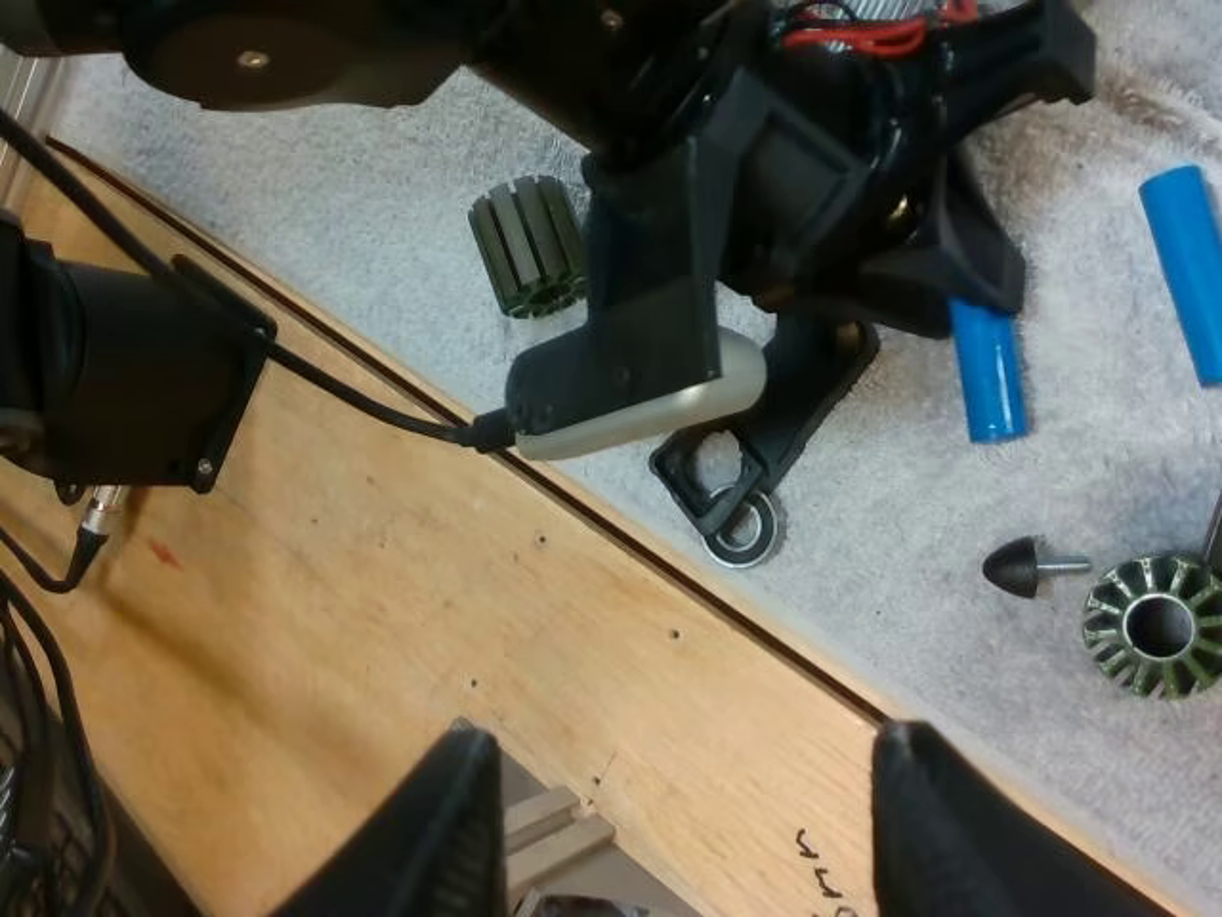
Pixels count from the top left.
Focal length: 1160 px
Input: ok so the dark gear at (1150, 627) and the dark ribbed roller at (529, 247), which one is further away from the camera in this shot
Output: The dark ribbed roller
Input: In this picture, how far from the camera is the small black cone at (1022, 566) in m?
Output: 0.365 m
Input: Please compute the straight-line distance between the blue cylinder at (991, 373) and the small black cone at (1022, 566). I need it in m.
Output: 0.062 m
